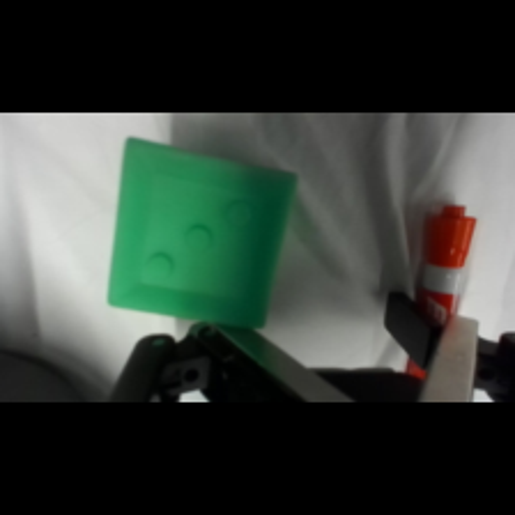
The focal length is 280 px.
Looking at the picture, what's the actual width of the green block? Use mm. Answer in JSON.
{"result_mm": 58}
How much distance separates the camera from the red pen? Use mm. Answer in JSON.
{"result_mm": 138}
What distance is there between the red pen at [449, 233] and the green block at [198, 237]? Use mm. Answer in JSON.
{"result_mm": 123}
